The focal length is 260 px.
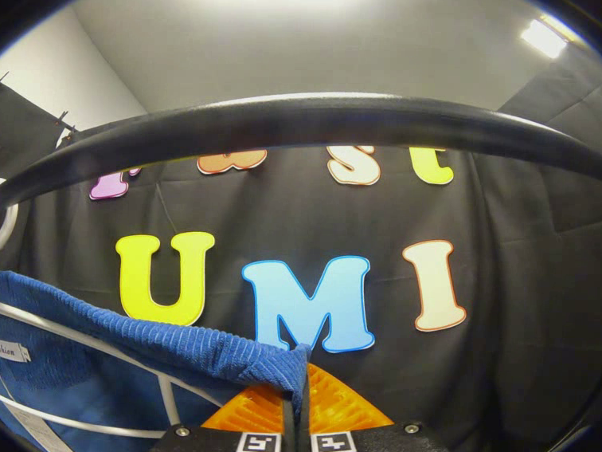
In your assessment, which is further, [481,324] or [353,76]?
[353,76]

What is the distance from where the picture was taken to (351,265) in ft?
2.230

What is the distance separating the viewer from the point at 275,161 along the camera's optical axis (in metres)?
0.777

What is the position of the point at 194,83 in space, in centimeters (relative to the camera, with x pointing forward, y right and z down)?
(210.5, -108.5, -172.7)

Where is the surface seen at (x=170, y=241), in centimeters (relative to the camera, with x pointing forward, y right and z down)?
(66.0, -37.2, 4.5)

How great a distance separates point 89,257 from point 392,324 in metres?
0.949

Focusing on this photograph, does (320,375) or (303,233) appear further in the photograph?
(303,233)

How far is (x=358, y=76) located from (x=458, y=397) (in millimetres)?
2739

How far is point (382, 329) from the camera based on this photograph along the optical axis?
0.608 metres

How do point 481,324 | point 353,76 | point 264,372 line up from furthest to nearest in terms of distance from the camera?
point 353,76 > point 481,324 > point 264,372

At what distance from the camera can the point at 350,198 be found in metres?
0.756

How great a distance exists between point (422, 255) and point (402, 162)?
14.96 inches

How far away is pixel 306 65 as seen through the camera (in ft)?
6.472

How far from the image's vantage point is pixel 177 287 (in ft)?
2.020

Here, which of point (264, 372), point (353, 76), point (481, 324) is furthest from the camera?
point (353, 76)

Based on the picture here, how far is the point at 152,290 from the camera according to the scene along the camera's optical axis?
0.603 metres

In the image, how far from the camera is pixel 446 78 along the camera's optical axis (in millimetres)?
1786

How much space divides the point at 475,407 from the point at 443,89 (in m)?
2.841

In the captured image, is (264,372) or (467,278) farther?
(467,278)

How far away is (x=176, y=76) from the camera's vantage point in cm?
195.0

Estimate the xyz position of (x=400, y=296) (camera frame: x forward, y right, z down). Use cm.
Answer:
(64.4, 28.0, 21.8)

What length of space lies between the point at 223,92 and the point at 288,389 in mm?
2916

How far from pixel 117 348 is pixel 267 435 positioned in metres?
0.117
